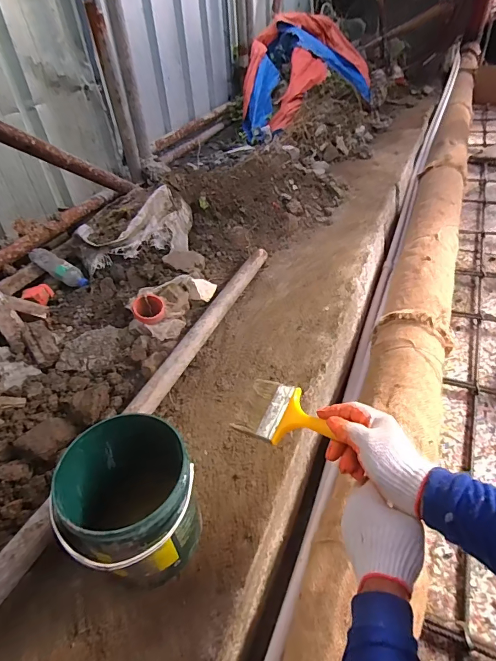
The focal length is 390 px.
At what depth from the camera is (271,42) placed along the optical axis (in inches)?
81.87

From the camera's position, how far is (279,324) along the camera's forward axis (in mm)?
1032

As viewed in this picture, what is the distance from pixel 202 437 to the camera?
30.97 inches

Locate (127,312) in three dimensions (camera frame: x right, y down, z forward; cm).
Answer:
(-31.4, -4.8, 101.5)

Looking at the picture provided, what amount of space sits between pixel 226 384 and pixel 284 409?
29.9cm

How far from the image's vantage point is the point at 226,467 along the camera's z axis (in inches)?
28.76

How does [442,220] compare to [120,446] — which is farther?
[442,220]

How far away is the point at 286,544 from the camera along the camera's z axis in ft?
2.514

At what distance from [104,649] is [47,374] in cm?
54.6

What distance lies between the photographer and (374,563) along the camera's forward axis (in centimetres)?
43.7

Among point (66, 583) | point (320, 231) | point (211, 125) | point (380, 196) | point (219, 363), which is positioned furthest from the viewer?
point (211, 125)

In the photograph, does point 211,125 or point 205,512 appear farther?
point 211,125

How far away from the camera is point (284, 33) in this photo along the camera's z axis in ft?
6.763

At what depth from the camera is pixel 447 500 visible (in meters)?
0.412

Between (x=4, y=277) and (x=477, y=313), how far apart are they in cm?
145.5

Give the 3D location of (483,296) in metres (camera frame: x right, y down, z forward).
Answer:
(0.824, -0.121, 1.369)

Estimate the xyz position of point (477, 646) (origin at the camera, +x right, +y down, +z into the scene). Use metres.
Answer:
(0.387, 0.532, 0.658)

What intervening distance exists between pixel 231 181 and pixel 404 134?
121.4 centimetres

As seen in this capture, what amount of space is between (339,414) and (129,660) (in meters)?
0.429

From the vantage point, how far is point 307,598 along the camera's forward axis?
0.606 meters

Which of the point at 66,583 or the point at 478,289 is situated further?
the point at 478,289

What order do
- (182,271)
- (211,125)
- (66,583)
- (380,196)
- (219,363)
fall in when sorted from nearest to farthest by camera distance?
(66,583)
(219,363)
(182,271)
(380,196)
(211,125)

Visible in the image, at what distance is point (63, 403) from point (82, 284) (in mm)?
447
